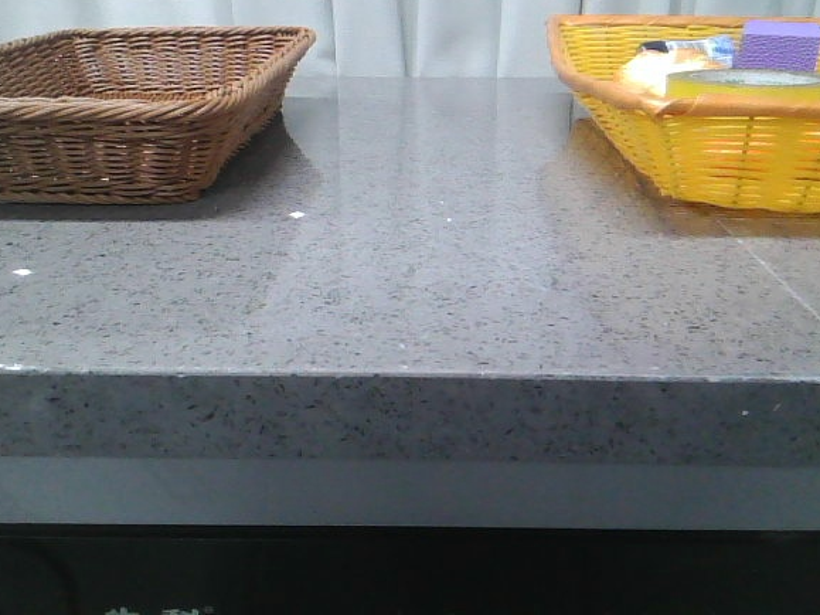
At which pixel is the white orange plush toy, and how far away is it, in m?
(646, 71), 0.582 m
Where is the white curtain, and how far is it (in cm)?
(373, 6), 79.9 cm
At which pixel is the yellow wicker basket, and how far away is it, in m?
(800, 153), 0.345 m
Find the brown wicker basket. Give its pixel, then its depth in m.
(71, 115), 0.351 m
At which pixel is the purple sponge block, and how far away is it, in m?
(759, 46), 0.591 m
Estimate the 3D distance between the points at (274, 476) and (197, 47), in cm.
49.7
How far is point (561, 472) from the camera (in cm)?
29.2
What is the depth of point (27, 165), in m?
0.384
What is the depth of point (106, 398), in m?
0.257
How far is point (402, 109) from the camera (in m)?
0.869
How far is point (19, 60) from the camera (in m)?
0.569
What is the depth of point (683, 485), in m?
0.293
